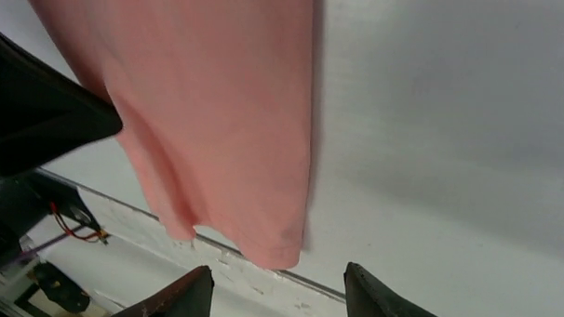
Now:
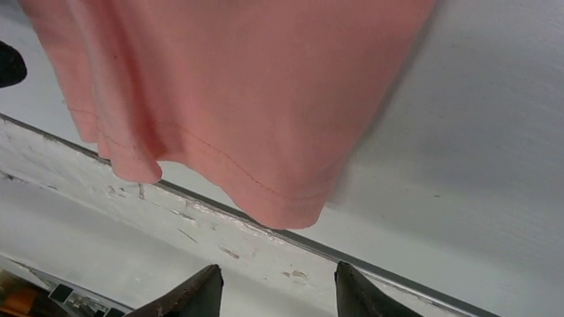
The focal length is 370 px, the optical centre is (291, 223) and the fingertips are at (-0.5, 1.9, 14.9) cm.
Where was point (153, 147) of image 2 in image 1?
[189, 217]
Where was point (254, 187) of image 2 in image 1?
[248, 241]
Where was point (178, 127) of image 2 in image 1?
[204, 205]
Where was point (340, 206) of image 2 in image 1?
[311, 253]
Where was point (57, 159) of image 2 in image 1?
[140, 224]
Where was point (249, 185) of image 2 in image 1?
[246, 240]
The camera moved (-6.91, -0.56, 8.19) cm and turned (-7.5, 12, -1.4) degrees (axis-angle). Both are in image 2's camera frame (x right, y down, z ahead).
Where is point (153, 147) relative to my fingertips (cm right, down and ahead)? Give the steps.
Same point in image 1: (189, 217)
Lens distortion: small
Without the rotation = (189, 217) rotated by (7.5, -12, 1.4) degrees = (98, 162)
Shift in x = 98 - 153 = -55 px
Pixels from centre = 98 - 291 = -193 px
Depth = (focal length * move right - pixels from centre * move ahead) / shift = (370 * (-6.91) - (-193) * 8.19) / (-55) = (-2556.7 - (-1580.67)) / (-55) = -976.03 / (-55) = 17.7 cm
Right of the camera = (x - centre x) * depth / focal length = (153 - 291) * 17.7 / 370 = -6.6 cm
Down from the camera = (y - centre y) * depth / focal length = (147 - 223) * 17.7 / 370 = -3.6 cm
Offset = (right, down, depth) - fingertips = (-6.6, -3.6, 17.7) - (-0.5, 1.9, 14.9) = (-6.1, -5.5, 2.8) cm
Would the fingertips close on that exact spot? no
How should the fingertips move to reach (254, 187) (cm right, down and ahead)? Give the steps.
Same point in image 1: (248, 241)
Lens distortion: small
Without the rotation = (248, 241) rotated by (7.5, -12, 1.4) degrees = (166, 190)
Shift in x = 166 - 254 = -88 px
Pixels from centre = 166 - 291 = -125 px
Depth = (focal length * move right - pixels from centre * move ahead) / shift = (370 * (-6.91) - (-125) * 8.19) / (-88) = (-2556.7 - (-1023.75)) / (-88) = -1532.95 / (-88) = 17.4 cm
Right of the camera = (x - centre x) * depth / focal length = (254 - 291) * 17.4 / 370 = -1.7 cm
Down from the camera = (y - centre y) * depth / focal length = (187 - 223) * 17.4 / 370 = -1.7 cm
Offset = (right, down, depth) - fingertips = (-1.7, -1.7, 17.4) - (-0.5, 1.9, 14.9) = (-1.2, -3.6, 2.5) cm
Would the fingertips close on that exact spot? no
